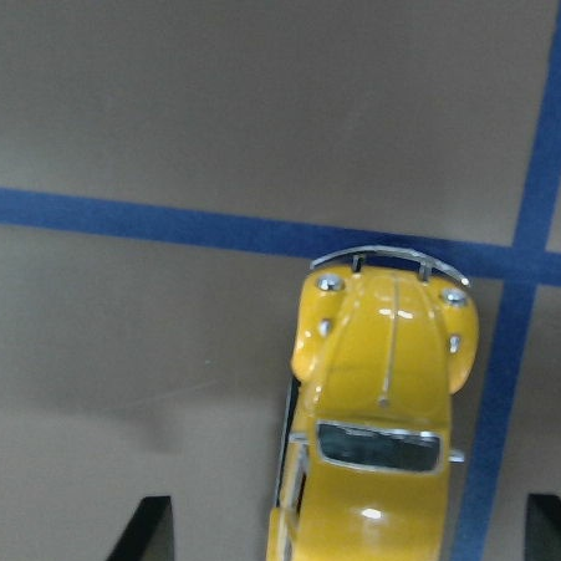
Q1. Please find the distance between the yellow beetle car @ (x=380, y=460) and the gripper's fingertips. Roughly is fine.
A1. 3 cm

